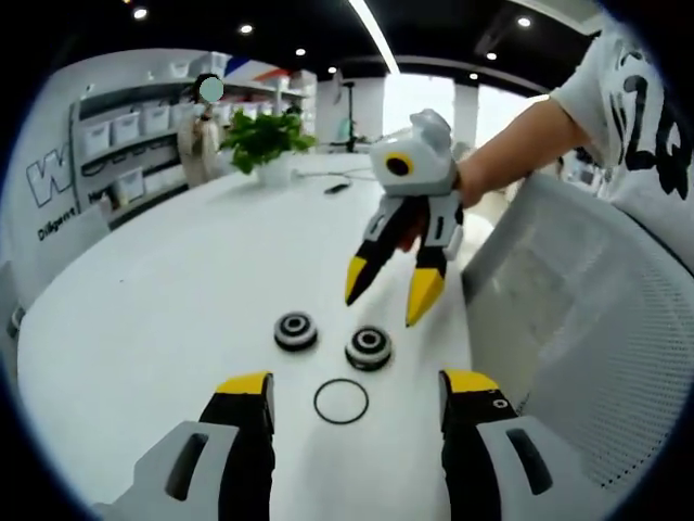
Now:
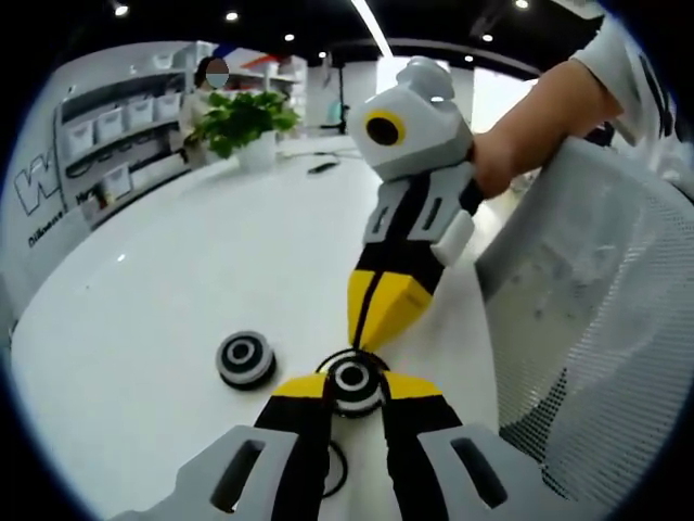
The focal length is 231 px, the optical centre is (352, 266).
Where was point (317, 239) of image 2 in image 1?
[339, 250]
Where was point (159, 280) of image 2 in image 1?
[204, 277]
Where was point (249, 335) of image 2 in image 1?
[301, 314]
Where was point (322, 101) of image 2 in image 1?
[332, 118]
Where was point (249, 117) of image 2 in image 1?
[271, 138]
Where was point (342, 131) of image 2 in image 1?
[350, 149]
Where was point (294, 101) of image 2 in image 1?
[304, 116]
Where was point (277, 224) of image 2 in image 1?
[304, 237]
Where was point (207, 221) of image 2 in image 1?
[240, 231]
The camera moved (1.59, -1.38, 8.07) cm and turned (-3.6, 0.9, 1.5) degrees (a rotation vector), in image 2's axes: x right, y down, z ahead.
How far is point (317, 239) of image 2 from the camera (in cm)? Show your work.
In image 1: (339, 250)
Lens distortion: small
Corrected for the turn = (339, 250) rotated by (3.6, -0.9, -1.5) degrees = (335, 236)
Disparity in x = 335 − 317 = 18 px
Pixels from centre = 335 − 352 = -17 px
Depth = (focal length × move right − pixels from centre × move ahead) ÷ disparity = (231 × 1.59 − (-17) × 8.07) ÷ 18 = (367.29 − (-137.19)) ÷ 18 = 504.48 ÷ 18 = 28.0 cm
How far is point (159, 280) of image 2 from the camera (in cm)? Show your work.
In image 1: (204, 277)
Lens distortion: too large to triangulate
Depth by eye ≈ 22.2 cm
